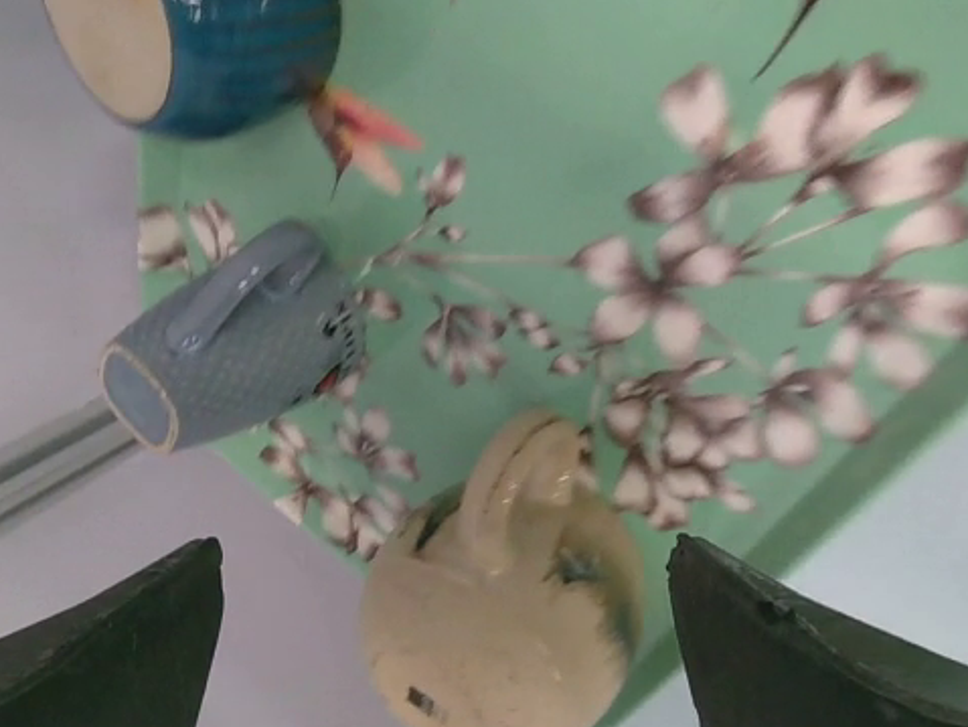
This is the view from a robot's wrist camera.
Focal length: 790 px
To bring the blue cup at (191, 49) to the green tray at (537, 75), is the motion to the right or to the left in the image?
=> Right
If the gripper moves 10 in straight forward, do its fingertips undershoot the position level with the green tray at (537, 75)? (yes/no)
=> No
